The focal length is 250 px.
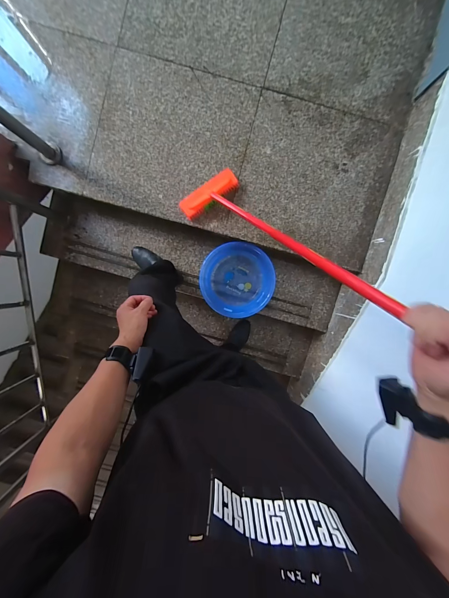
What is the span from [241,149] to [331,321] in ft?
2.751

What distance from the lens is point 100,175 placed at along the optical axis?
0.989 m

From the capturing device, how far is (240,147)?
983mm

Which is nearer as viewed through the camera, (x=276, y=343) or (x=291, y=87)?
(x=291, y=87)

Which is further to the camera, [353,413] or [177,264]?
[177,264]

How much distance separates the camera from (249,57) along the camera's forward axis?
0.959 metres

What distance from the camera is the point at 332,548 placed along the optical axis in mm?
203

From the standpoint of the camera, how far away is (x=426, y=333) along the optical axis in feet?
0.966

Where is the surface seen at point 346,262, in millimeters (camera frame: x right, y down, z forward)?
(501, -151, 1017)

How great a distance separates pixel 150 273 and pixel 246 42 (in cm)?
96.8

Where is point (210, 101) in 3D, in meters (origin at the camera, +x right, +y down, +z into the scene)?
(-0.053, -0.778, 0.971)

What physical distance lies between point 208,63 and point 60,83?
58.2 cm

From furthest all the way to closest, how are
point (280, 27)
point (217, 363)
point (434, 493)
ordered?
point (280, 27) > point (217, 363) > point (434, 493)

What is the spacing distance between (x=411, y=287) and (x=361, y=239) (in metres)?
0.331

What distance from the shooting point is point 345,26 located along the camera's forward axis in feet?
3.103

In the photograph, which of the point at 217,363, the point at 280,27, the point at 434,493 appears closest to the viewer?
the point at 434,493

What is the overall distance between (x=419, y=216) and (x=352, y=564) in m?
0.920

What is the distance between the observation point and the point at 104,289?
1.249 meters

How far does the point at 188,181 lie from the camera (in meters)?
0.992

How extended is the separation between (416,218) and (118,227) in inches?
45.45

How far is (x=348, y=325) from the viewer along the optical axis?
1003 mm

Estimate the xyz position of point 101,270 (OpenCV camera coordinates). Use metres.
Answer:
(-0.570, -0.134, 1.147)

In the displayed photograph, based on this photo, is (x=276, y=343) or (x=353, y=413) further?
(x=276, y=343)
